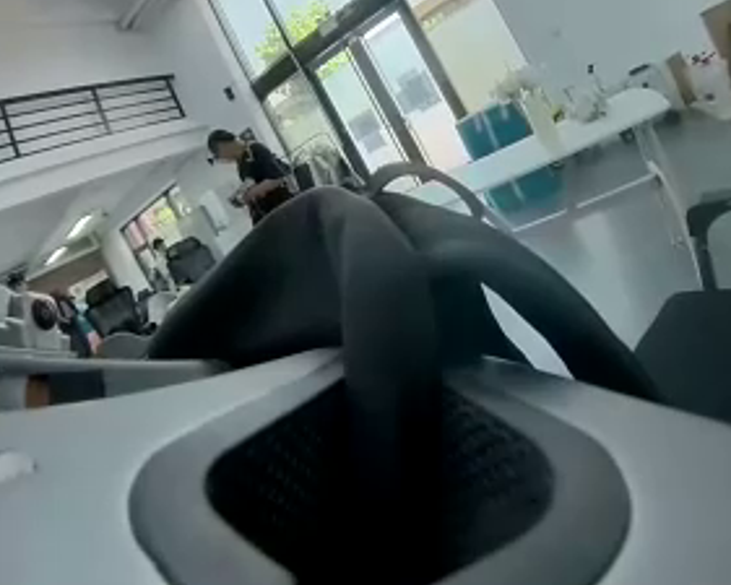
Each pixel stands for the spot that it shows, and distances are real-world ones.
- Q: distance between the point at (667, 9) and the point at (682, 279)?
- around 2.96 m
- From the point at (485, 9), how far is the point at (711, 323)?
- around 3.99 m
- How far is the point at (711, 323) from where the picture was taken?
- around 0.63 m
